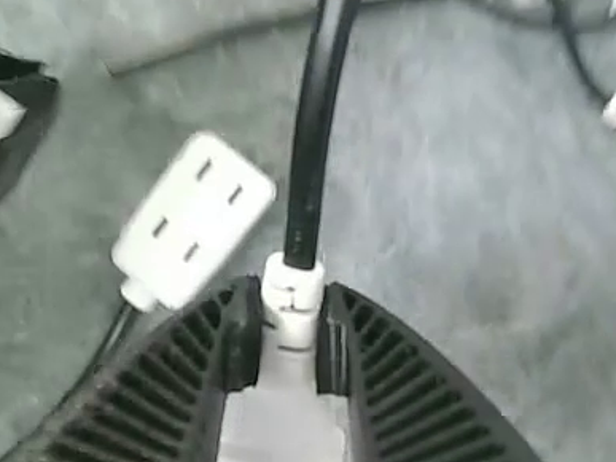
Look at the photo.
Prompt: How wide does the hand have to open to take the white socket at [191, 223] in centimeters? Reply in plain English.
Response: About 3.0 cm across.

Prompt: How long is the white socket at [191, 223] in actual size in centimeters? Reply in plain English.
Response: around 5.9 cm

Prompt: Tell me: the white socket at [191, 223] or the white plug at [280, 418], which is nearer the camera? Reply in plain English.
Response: Closer: the white plug

